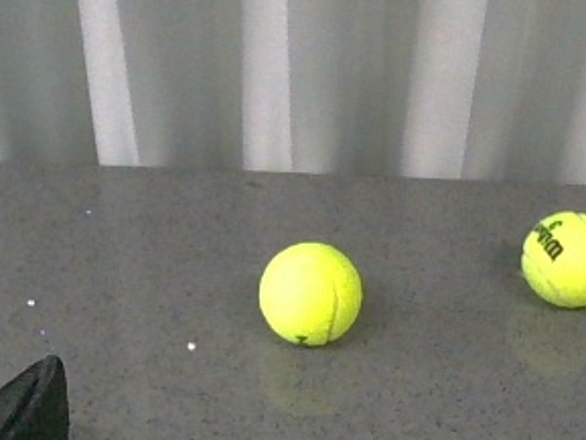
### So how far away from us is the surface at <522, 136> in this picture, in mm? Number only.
743

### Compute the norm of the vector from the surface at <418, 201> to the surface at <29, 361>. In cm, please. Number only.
36.0

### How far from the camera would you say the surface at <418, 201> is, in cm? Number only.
71.8

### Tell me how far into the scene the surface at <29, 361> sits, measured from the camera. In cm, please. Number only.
51.6

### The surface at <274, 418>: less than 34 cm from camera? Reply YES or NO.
NO

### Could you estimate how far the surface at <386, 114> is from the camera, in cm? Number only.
73.6

